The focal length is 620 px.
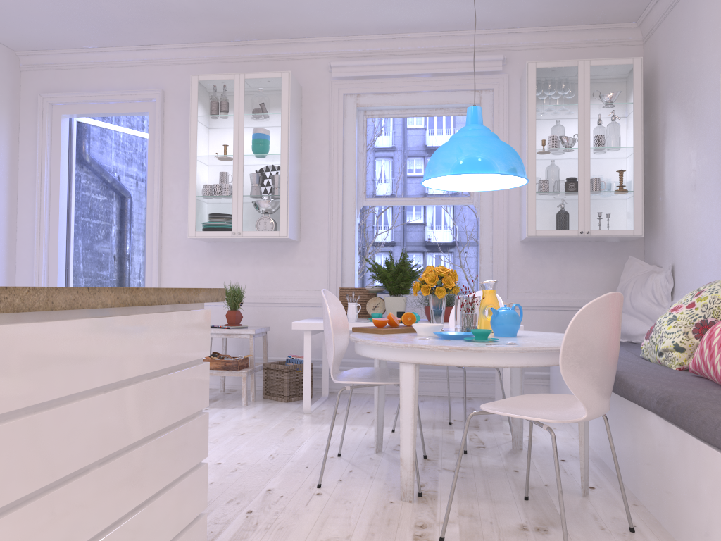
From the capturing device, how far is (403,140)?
208 inches

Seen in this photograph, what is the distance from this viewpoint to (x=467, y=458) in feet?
10.3

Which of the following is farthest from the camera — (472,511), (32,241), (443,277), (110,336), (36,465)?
(32,241)

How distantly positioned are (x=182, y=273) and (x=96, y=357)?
4.17 m

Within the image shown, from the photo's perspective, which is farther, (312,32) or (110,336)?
(312,32)

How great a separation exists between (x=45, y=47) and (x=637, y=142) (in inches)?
195

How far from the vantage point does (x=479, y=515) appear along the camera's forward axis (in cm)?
234

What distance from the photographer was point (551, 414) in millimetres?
2110

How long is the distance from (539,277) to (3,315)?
4387 mm

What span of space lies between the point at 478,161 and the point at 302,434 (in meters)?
1.83

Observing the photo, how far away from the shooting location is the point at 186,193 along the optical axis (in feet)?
17.7

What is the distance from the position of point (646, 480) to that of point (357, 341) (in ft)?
4.17

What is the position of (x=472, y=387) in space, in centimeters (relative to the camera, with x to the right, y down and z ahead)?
(90, 93, 499)

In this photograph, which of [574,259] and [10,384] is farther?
[574,259]

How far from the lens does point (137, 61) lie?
546 centimetres

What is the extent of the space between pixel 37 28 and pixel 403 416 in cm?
457

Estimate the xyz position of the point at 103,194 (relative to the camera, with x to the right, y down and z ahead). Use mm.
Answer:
(-2500, -737, 6082)

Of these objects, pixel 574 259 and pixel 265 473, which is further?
pixel 574 259

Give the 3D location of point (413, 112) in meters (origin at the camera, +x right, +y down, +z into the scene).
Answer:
(0.45, -1.33, 5.27)

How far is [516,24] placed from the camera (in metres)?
4.90

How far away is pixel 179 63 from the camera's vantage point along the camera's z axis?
543 cm

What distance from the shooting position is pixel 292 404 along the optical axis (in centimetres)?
454

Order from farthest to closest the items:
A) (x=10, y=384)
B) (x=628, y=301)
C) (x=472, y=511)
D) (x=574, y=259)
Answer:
1. (x=574, y=259)
2. (x=628, y=301)
3. (x=472, y=511)
4. (x=10, y=384)
